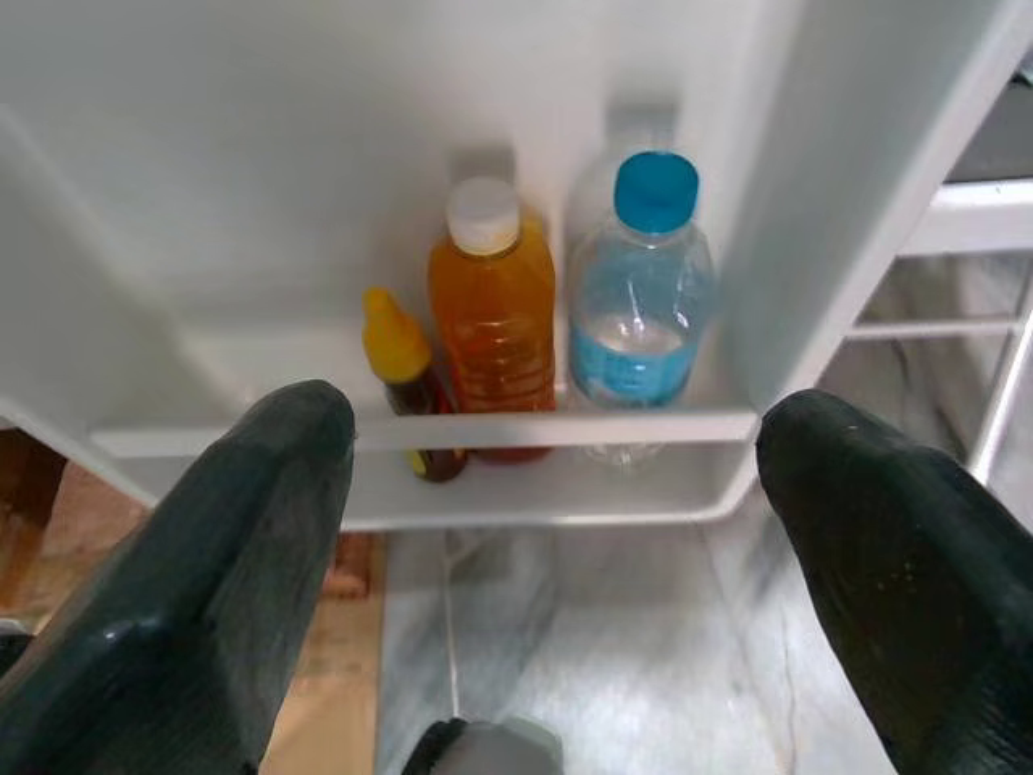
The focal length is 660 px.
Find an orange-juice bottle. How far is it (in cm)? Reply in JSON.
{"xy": [493, 315], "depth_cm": 28.2}
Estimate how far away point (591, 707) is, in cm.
58.5
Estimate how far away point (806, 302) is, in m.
0.24
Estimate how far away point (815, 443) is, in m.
0.09
